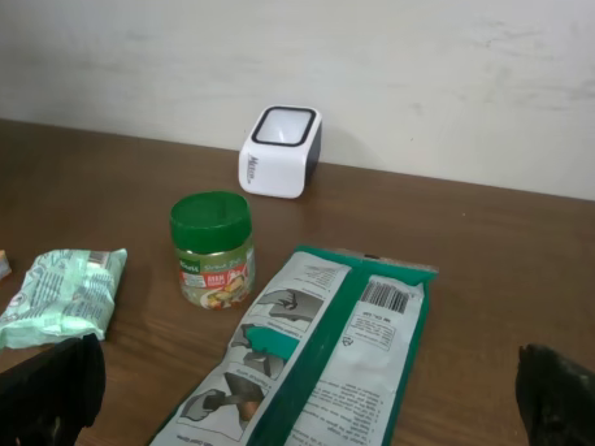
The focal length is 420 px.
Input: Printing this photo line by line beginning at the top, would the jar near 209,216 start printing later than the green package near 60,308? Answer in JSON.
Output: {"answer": "no"}
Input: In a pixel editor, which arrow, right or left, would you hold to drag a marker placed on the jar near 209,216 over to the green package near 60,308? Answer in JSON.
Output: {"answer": "left"}
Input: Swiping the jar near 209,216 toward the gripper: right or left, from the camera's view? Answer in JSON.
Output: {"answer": "right"}
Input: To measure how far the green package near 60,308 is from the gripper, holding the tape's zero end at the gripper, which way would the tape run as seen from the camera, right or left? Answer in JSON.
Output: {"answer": "left"}
